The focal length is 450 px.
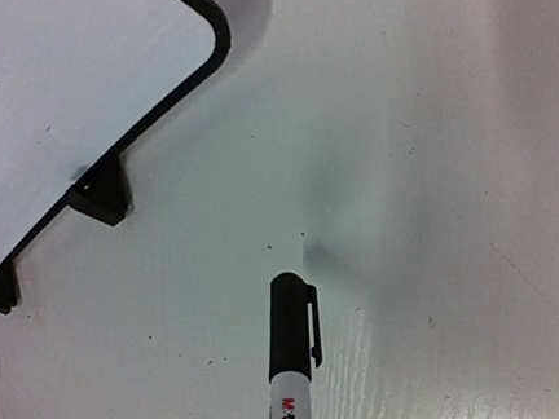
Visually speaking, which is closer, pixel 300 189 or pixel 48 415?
pixel 300 189

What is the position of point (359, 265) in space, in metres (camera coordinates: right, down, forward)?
(0.027, 0.019, 0.151)

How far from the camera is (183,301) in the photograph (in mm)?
195

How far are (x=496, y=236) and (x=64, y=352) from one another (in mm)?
258

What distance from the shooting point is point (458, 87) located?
0.133 metres

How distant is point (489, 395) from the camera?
0.407 feet

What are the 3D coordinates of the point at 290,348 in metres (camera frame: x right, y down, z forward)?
(0.003, 0.036, 0.113)

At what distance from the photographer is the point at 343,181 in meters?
0.155

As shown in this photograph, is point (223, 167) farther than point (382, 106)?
Yes

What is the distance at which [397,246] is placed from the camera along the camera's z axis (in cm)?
14.4

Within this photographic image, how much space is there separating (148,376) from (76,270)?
80 mm

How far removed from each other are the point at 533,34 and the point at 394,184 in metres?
0.069

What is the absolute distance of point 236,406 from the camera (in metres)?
0.179

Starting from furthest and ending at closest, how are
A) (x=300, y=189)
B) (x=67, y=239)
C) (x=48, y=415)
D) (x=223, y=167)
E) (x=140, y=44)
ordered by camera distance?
(x=48, y=415), (x=67, y=239), (x=223, y=167), (x=300, y=189), (x=140, y=44)

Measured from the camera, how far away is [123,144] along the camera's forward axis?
0.617ft

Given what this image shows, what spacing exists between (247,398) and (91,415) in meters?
0.133

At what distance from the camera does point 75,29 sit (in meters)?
0.128

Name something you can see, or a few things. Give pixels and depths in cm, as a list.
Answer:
- marker (291, 352): 11.2 cm
